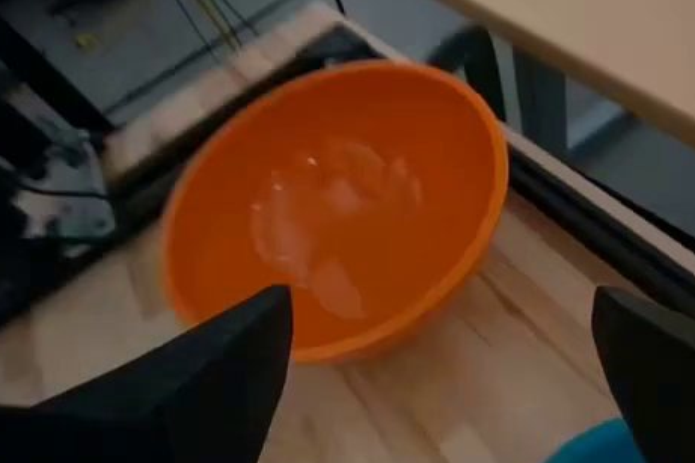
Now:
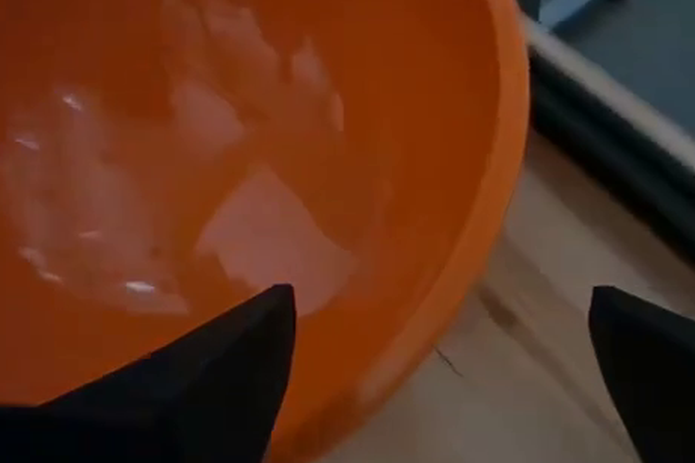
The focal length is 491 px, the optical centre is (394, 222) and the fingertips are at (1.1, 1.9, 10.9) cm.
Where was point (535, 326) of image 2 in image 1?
[536, 318]
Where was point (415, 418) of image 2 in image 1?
[458, 365]
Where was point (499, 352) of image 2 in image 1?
[513, 331]
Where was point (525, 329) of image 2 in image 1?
[529, 320]
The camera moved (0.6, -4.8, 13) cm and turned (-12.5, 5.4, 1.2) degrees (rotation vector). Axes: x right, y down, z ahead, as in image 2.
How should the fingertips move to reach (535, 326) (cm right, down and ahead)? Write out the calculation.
Same point in image 1: (536, 318)
Lens distortion: small
Without the rotation = (536, 318) rotated by (12.5, -5.4, -1.2) degrees = (486, 206)
Disparity in y = 206 - 326 = -120 px
Pixels from centre = 206 - 222 = -16 px
Depth = (focal length * move down - pixels from centre * move ahead) / disparity = (491 * (-4.8) - (-16) * 13) / (-120) = (-2356.8 - (-208)) / (-120) = -2148.8 / (-120) = 17.9 cm
Right of the camera = (x - centre x) * depth / focal length = (535 - 394) * 17.9 / 491 = 5.1 cm
Down from the camera = (y - centre y) * depth / focal length = (326 - 222) * 17.9 / 491 = 3.8 cm
Offset = (right, down, depth) - fingertips = (5.1, 3.8, 17.9) - (1.1, 1.9, 10.9) = (4.0, 1.9, 7.0) cm
Between the fingers? no
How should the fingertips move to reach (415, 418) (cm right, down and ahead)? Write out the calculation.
Same point in image 1: (458, 365)
Lens distortion: small
Without the rotation = (458, 365) rotated by (12.5, -5.4, -1.2) degrees = (411, 253)
Disparity in y = 253 - 418 = -165 px
Pixels from centre = 253 - 222 = 31 px
Depth = (focal length * move down - pixels from centre * move ahead) / disparity = (491 * (-4.8) - 31 * 13) / (-165) = (-2356.8 - 403) / (-165) = -2759.8 / (-165) = 16.7 cm
Right of the camera = (x - centre x) * depth / focal length = (415 - 394) * 16.7 / 491 = 0.7 cm
Down from the camera = (y - centre y) * depth / focal length = (418 - 222) * 16.7 / 491 = 6.7 cm
Offset = (right, down, depth) - fingertips = (0.7, 6.7, 16.7) - (1.1, 1.9, 10.9) = (-0.4, 4.8, 5.8) cm
Between the fingers? no
